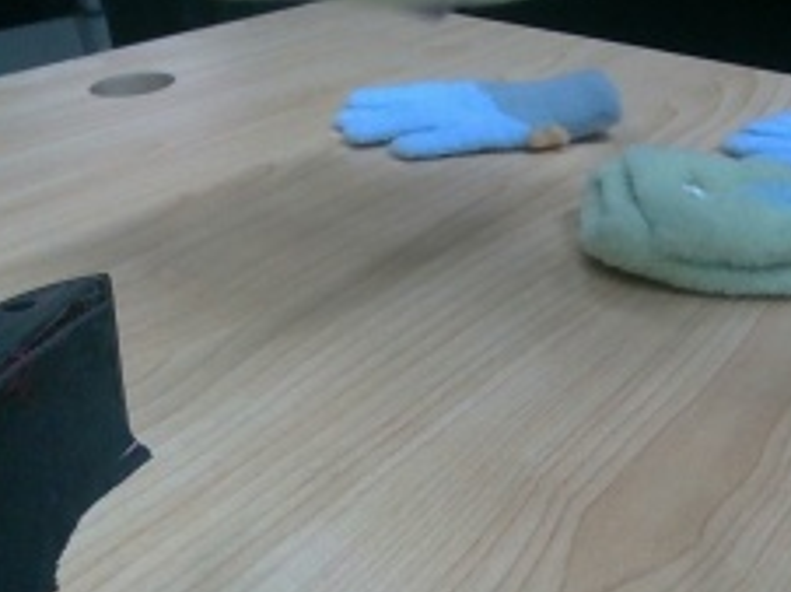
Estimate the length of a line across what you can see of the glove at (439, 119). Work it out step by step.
True size ~ 13.0 cm
Endpoints: (337, 127), (616, 106)
Size in the image = sqrt((616 - 337)**2 + (127 - 106)**2) = 280 px
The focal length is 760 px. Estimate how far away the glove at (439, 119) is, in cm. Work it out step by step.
Distance from the camera = focal length * true size / size in the image = 760 * 13.0 / 280 = 35.3 cm
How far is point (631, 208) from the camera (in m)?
0.242
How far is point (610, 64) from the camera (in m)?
0.451
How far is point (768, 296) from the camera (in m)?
0.239
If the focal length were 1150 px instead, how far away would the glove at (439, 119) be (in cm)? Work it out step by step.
Distance from the camera = focal length * true size / size in the image = 1150 * 13.0 / 280 = 53.4 cm
